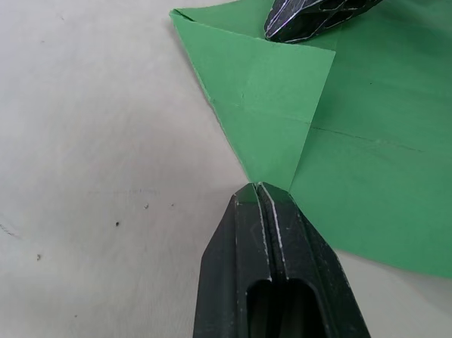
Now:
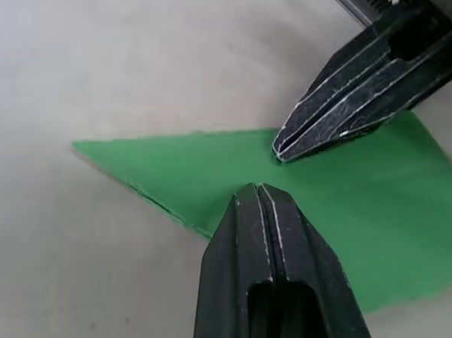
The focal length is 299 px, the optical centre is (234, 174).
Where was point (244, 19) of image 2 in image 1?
out of view
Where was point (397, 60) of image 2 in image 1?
out of view
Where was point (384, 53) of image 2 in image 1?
out of view
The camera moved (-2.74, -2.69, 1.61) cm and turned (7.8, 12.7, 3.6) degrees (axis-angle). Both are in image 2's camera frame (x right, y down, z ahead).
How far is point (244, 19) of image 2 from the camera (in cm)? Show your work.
Same point in image 1: out of view, so can't triangulate
Depth by eye ≈ 15.0 cm
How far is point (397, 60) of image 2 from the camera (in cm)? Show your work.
Same point in image 1: out of view, so can't triangulate
Depth by eye ≈ 10.1 cm
